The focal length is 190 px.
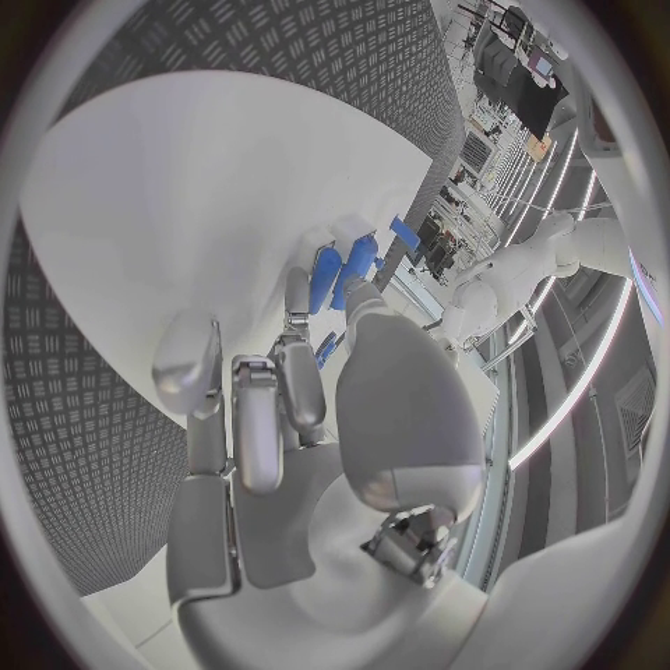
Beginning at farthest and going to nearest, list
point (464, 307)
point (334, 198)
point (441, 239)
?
point (441, 239), point (464, 307), point (334, 198)

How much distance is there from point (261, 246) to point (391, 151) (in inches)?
5.05

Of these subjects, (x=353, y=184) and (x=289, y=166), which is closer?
(x=289, y=166)

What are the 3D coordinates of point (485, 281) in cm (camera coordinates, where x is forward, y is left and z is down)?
(27.4, -29.1, -7.9)

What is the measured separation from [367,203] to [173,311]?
154 millimetres

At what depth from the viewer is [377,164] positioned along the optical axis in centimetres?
12.0

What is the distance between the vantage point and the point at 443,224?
144.1 cm

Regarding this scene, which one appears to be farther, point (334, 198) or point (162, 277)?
point (334, 198)

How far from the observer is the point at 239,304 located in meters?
0.10

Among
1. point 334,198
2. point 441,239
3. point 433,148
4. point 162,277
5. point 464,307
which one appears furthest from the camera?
point 441,239

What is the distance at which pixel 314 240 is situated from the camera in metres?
0.11

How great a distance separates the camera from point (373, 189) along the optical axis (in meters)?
0.14

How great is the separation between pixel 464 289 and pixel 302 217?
1.088 feet

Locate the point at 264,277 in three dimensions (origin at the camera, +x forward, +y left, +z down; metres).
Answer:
(0.101, 0.037, -0.026)

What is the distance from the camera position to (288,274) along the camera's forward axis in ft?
0.38

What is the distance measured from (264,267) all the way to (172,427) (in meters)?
0.12

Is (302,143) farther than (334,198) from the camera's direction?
No

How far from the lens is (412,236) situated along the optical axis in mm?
212

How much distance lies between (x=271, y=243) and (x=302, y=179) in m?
0.03

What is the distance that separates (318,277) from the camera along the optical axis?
120mm

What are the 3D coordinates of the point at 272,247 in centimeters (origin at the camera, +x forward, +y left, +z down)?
(9.3, 3.0, -3.7)

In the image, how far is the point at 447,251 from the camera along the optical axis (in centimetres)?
145.4

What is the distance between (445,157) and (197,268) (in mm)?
470
